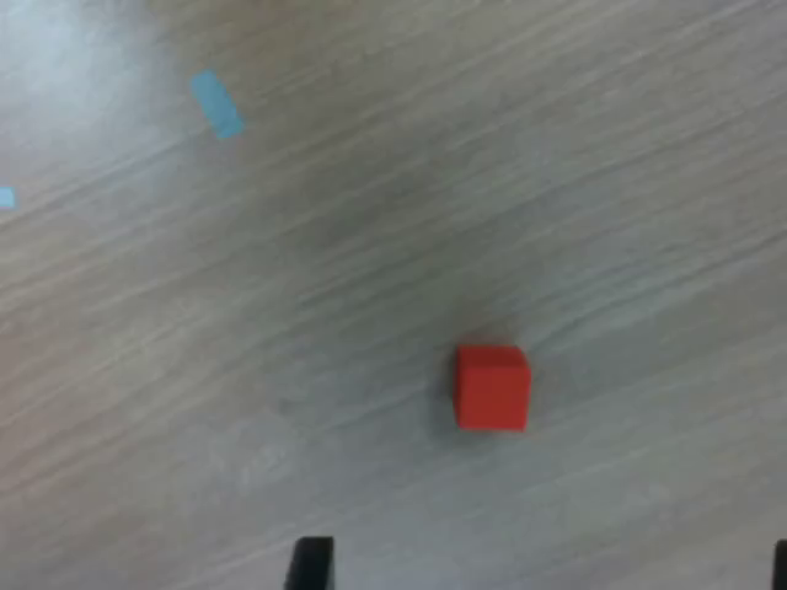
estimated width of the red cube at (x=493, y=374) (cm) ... 3
